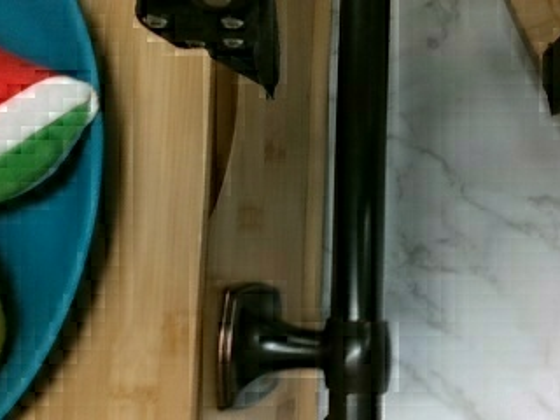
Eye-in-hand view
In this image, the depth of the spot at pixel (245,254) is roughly 9.3 in.
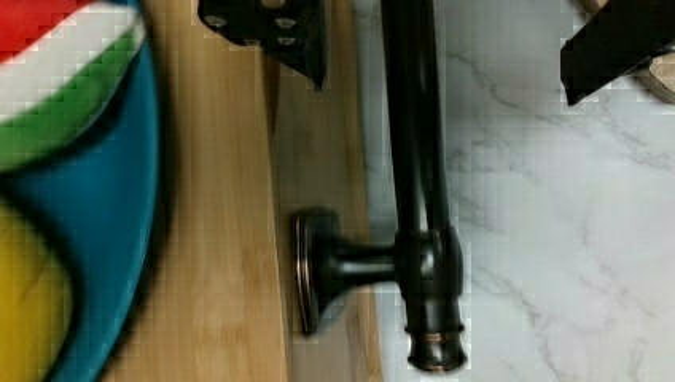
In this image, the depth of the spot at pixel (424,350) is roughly 7.7 in.
